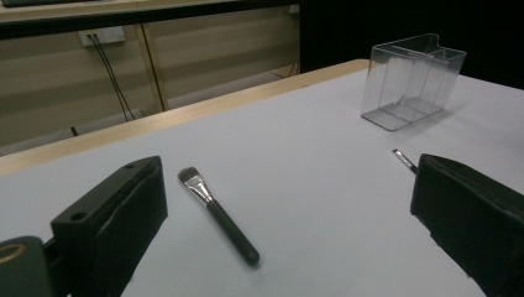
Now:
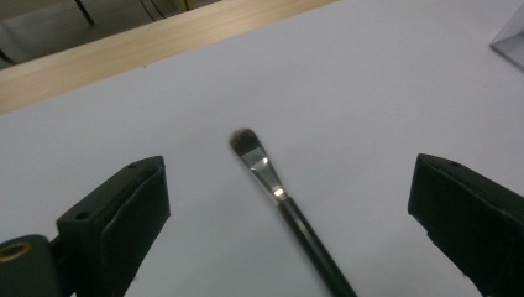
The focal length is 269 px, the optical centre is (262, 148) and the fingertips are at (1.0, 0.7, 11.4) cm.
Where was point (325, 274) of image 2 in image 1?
[236, 243]
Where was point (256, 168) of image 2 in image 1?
[194, 187]
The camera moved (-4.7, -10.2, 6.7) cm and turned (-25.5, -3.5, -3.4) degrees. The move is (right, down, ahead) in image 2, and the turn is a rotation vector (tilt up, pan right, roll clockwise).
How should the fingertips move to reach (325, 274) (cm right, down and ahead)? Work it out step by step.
Match in image 1: (236, 243)
Lens distortion: small
Without the rotation = (236, 243) rotated by (25.5, 3.5, 3.4) degrees = (252, 118)
Parallax in y = 118 - 274 = -156 px
Pixels from centre = 118 - 148 = -30 px
Depth = (focal length · move down - pixels from centre · move ahead) / parallax = (269 · (-10.2) - (-30) · 6.7) / (-156) = (-2743.8 - (-201)) / (-156) = -2542.8 / (-156) = 16.3 cm
Right of the camera = (x - centre x) · depth / focal length = (325 - 262) · 16.3 / 269 = 3.8 cm
Down from the camera = (y - centre y) · depth / focal length = (274 - 148) · 16.3 / 269 = 7.6 cm
From the fingertips = (right, down, depth) - fingertips = (3.8, 7.6, 16.3) - (1.0, 0.7, 11.4) = (2.8, 6.9, 4.9) cm
Between the fingers? no
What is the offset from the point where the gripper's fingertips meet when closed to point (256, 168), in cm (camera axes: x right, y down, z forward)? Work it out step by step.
Match in image 1: (194, 187)
Lens distortion: small
Without the rotation = (194, 187) rotated by (25.5, 3.5, 3.4) degrees = (211, 61)
Parallax in y = 61 - 168 = -107 px
Pixels from centre = 61 - 148 = -87 px
Depth = (focal length · move down - pixels from centre · move ahead) / parallax = (269 · (-10.2) - (-87) · 6.7) / (-107) = (-2743.8 - (-582.9)) / (-107) = -2160.9 / (-107) = 20.2 cm
Right of the camera = (x - centre x) · depth / focal length = (256 - 262) · 20.2 / 269 = -0.5 cm
Down from the camera = (y - centre y) · depth / focal length = (168 - 148) · 20.2 / 269 = 1.5 cm
From the fingertips = (right, down, depth) - fingertips = (-0.5, 1.5, 20.2) - (1.0, 0.7, 11.4) = (-1.5, 0.8, 8.8) cm
Between the fingers? no
